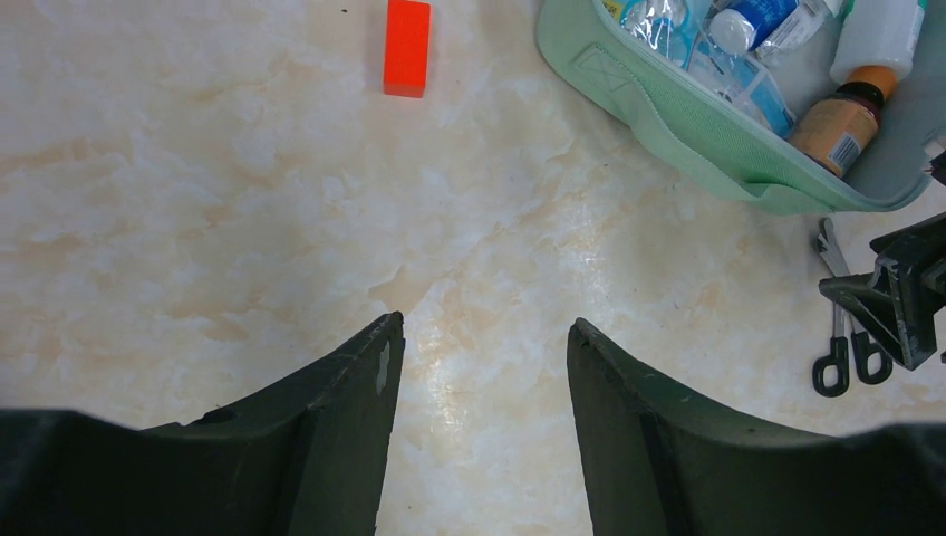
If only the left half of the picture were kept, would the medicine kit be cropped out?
yes
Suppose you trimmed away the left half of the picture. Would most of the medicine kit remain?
yes
